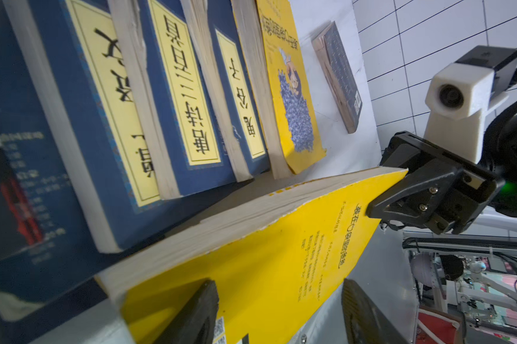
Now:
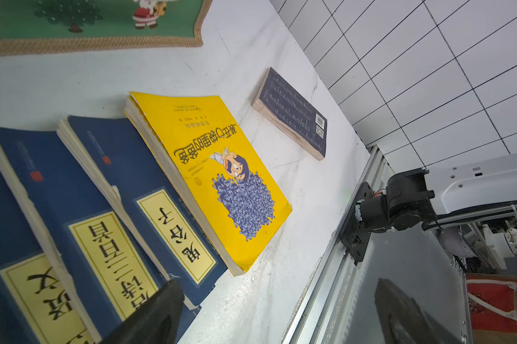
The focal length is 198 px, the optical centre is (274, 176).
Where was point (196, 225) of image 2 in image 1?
[254, 104]
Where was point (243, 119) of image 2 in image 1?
[303, 46]
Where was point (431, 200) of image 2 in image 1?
moved
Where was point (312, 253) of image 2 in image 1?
hidden
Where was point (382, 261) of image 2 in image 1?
[371, 253]
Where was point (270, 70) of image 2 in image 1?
[333, 24]
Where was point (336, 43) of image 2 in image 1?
[389, 39]
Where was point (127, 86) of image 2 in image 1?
out of view
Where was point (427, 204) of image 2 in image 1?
moved
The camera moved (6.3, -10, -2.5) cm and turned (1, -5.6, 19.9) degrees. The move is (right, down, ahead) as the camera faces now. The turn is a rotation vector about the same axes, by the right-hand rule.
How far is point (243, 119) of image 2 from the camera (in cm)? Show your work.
Same point in image 1: (303, 46)
Lens distortion: small, but non-square pixels can throw off triangulation
Estimated depth ~ 34.5 cm
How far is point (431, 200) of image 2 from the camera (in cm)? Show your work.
Same point in image 1: it moved, so can't triangulate
Estimated depth ~ 32.9 cm
